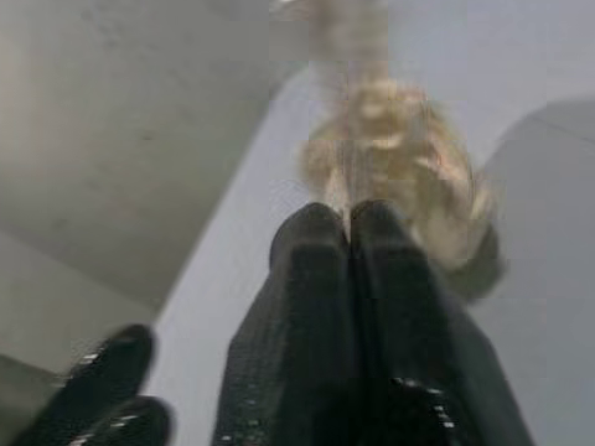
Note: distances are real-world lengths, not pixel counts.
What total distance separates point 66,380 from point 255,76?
77.0 cm

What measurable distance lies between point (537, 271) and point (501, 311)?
0.02m

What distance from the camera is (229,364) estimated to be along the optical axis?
6.5cm

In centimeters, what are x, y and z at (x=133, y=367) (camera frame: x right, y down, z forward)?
(-6.6, 5.8, 20.8)

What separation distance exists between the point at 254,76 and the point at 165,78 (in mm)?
188

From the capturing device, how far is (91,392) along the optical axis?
201 millimetres

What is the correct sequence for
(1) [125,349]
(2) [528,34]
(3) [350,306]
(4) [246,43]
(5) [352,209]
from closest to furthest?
(3) [350,306] < (5) [352,209] < (1) [125,349] < (2) [528,34] < (4) [246,43]

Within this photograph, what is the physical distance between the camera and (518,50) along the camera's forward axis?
0.29m

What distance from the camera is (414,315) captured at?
0.06 metres

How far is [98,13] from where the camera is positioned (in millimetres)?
896

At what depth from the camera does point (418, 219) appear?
180mm

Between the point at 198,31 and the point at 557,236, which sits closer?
the point at 557,236

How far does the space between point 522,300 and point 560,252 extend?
0.074 ft

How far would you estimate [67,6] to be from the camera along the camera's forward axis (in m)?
0.90

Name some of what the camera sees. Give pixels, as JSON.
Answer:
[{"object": "tissue wad", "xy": [394, 155]}]

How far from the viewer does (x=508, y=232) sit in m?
0.21

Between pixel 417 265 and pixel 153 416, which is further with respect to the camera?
pixel 153 416

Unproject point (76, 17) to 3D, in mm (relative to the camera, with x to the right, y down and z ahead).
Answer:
(-410, -380, 916)
